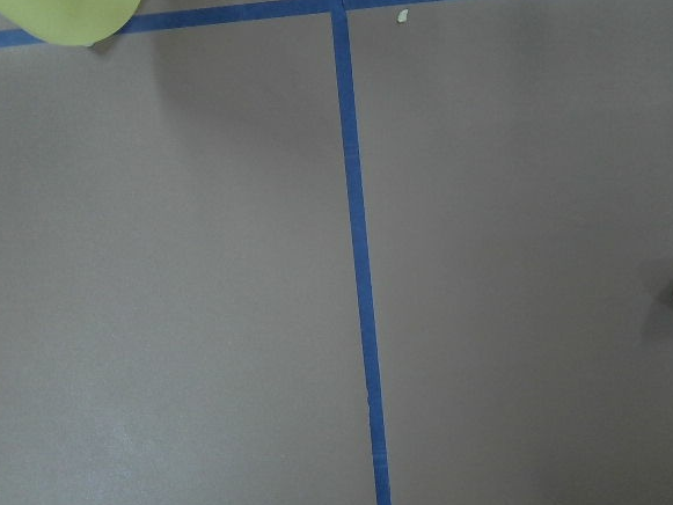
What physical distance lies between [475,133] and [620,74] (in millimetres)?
96

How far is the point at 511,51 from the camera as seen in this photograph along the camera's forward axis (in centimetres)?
33.4

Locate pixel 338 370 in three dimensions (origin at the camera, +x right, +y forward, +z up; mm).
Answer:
(2, 367, -80)

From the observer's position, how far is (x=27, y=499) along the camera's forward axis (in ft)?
1.259

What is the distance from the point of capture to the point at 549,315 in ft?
1.182

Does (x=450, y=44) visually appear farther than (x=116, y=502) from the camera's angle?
No

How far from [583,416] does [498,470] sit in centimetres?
7.0

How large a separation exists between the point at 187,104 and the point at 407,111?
5.47 inches

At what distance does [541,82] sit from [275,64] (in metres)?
0.167

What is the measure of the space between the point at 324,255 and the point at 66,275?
17.2 cm

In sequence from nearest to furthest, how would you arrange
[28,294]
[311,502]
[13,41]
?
1. [13,41]
2. [28,294]
3. [311,502]

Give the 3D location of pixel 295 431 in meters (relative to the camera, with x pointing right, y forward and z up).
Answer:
(-0.028, 0.375, -0.124)

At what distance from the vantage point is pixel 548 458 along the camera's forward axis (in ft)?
1.235

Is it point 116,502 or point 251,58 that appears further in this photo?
point 116,502

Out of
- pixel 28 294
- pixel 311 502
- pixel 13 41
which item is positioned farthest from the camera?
pixel 311 502

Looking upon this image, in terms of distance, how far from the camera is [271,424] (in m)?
0.374

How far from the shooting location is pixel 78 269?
0.357m

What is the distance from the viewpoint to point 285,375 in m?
0.368

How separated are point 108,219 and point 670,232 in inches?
14.43

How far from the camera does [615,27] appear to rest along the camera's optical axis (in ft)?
1.087

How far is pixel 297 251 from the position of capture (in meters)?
0.355

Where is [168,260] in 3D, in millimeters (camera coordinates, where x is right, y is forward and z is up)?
(-111, 356, -5)
